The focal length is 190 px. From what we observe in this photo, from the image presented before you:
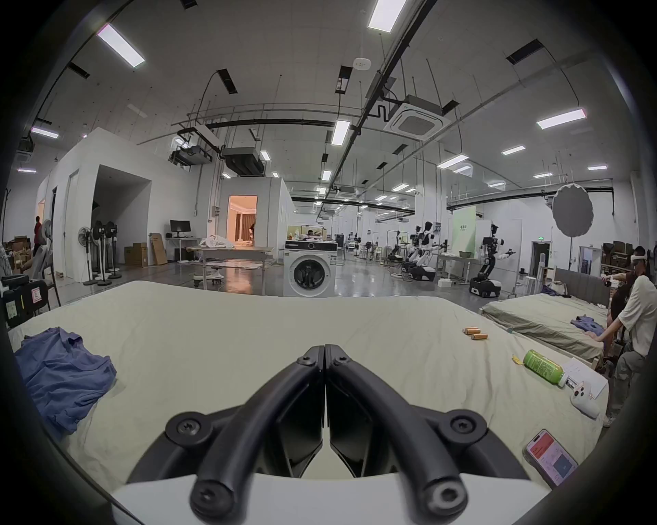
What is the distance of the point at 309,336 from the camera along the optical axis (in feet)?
1.934

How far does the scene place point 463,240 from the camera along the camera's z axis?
14.829 feet

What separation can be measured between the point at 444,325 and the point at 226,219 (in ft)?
24.277

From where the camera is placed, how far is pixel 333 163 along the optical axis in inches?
348.68

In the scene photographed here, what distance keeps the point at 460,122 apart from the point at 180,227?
8.248 metres

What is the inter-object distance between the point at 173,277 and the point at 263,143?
701.5 cm

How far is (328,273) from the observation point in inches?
86.00

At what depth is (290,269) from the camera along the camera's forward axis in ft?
6.970

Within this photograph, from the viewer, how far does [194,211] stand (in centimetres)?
551.6

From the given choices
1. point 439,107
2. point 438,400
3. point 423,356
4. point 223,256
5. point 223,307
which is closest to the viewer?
point 438,400

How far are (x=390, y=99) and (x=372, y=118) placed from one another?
3431mm

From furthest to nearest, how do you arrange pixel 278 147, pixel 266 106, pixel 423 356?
pixel 278 147 > pixel 266 106 > pixel 423 356

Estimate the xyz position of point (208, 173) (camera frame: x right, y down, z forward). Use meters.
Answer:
(-4.147, -3.094, 5.434)

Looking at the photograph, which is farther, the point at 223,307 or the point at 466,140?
the point at 466,140

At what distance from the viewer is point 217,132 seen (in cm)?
493.4

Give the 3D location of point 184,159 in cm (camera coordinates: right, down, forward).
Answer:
(-462.1, -332.4, 453.0)

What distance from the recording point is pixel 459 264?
5044 mm

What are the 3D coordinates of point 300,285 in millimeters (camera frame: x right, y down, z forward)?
(-328, 262, 2221)

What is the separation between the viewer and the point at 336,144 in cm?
449.1

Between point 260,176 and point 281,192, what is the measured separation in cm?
99.0

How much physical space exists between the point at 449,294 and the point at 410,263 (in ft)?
6.441

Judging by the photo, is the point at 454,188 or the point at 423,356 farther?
the point at 454,188
